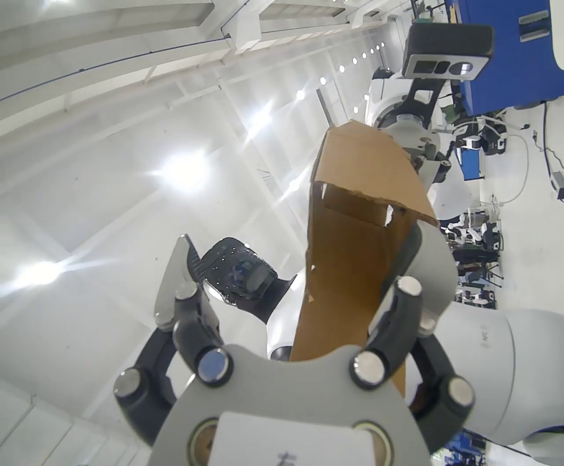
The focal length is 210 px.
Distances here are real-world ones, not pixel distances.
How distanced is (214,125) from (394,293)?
4.663 m

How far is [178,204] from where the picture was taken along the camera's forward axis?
12.015 ft

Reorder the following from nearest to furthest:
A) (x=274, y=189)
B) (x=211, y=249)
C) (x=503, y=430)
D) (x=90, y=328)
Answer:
1. (x=503, y=430)
2. (x=211, y=249)
3. (x=90, y=328)
4. (x=274, y=189)

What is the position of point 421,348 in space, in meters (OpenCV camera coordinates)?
(0.049, 0.046, 0.076)

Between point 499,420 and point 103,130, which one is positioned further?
point 103,130

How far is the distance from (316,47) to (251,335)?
7839 millimetres

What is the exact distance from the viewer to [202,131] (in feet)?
12.863

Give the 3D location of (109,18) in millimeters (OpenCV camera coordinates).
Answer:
(-2537, -2890, 2565)

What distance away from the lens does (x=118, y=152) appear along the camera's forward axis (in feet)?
10.522

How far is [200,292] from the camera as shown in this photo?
87mm

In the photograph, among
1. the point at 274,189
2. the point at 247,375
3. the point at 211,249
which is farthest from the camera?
the point at 274,189

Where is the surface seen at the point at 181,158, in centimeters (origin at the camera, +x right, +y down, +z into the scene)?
(-192.8, -119.1, 370.9)

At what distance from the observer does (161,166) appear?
139.45 inches

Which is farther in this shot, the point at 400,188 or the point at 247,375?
the point at 400,188

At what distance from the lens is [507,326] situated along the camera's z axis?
1.092 ft

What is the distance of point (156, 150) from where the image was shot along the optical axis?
350.4 cm

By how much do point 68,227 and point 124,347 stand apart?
2086 mm

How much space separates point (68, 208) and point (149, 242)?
1.226 m

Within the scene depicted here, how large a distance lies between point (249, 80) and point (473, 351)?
560.3 cm

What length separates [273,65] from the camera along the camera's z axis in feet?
16.411

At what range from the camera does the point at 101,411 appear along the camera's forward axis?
324.2 cm

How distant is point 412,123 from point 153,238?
13.275 feet

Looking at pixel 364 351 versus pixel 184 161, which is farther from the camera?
pixel 184 161
